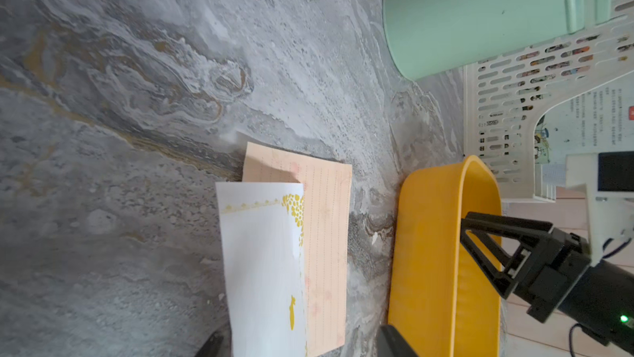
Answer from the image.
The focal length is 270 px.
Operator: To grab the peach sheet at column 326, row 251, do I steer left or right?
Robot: Right.
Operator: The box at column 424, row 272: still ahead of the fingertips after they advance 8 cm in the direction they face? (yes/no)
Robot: Yes.
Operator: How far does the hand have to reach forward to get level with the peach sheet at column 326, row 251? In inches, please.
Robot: Roughly 4.0 in.
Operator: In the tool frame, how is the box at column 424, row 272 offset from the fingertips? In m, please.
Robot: Right: 0.109 m / down: 0.085 m / forward: 0.119 m.
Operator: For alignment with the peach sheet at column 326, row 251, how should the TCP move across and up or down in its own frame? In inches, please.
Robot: Right: 0.7 in / down: 1.9 in.
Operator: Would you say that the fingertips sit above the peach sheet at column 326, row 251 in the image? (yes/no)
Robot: No.
